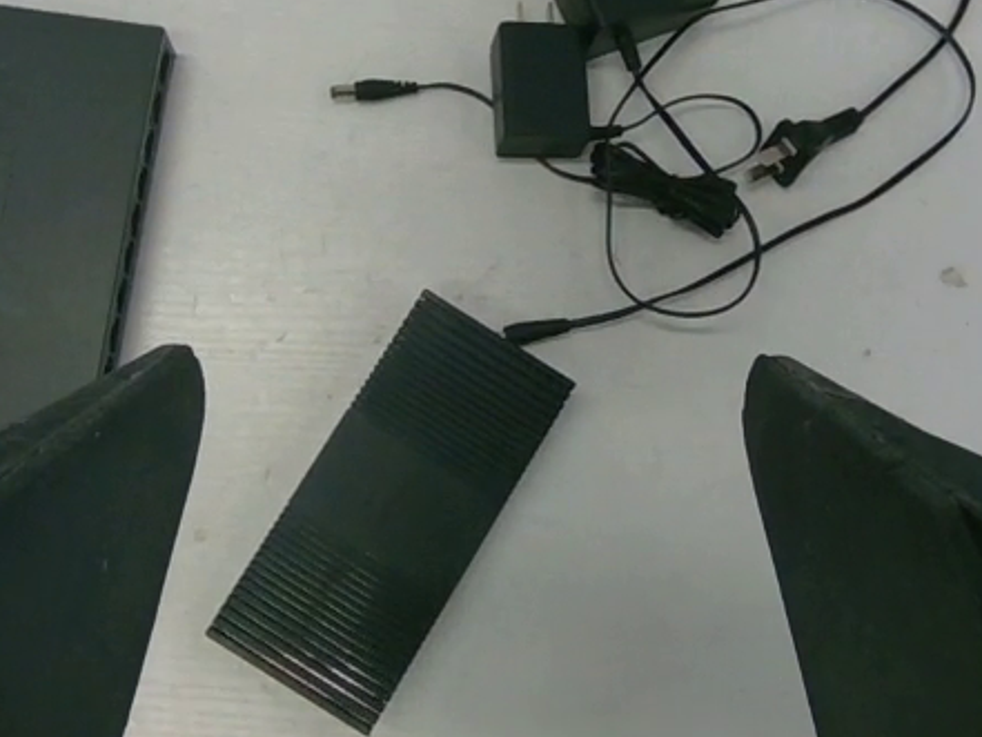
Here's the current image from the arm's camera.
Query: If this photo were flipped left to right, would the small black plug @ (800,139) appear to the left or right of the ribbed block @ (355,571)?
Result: left
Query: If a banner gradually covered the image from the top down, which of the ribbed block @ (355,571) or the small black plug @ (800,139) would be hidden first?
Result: the small black plug
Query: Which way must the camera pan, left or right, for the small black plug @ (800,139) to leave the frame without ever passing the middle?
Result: left
